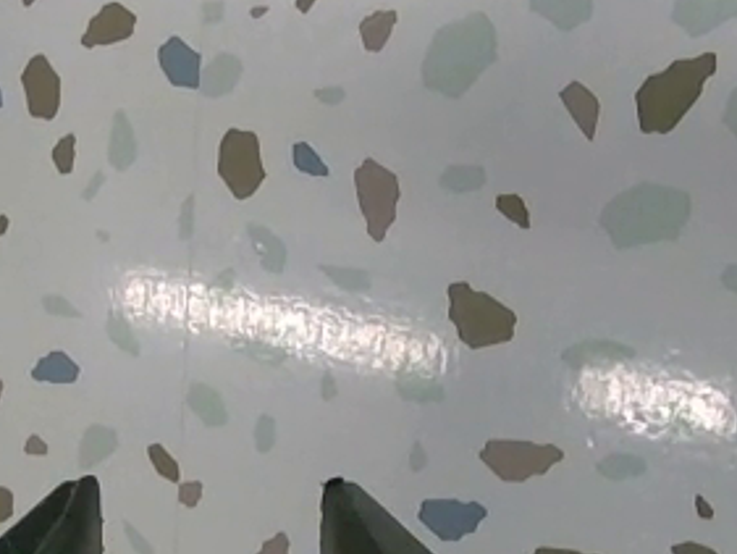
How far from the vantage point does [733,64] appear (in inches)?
9.49

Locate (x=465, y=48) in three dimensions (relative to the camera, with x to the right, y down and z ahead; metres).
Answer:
(0.022, -0.054, 0.261)

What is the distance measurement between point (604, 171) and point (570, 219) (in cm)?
1.3

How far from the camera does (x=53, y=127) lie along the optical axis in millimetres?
309

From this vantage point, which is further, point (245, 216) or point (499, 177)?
point (245, 216)

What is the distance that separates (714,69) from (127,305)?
0.171 metres

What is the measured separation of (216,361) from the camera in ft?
0.991

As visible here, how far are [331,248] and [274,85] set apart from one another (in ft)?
0.150

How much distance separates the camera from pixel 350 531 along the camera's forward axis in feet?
0.387

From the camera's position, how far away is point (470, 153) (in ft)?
0.869

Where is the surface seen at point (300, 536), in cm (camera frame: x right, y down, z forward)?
(-2.0, 7.7, 30.2)

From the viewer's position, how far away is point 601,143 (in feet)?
0.830

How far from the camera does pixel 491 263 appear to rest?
26.7 cm

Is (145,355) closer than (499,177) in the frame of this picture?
No

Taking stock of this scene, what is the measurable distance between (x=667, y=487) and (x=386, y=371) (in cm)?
7.6

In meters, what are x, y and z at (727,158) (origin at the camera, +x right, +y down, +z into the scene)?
(0.078, -0.025, 0.244)

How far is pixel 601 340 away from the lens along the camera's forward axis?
0.261 metres

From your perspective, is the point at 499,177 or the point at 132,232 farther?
the point at 132,232

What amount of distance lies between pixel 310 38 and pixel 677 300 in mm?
112

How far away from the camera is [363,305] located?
0.925ft
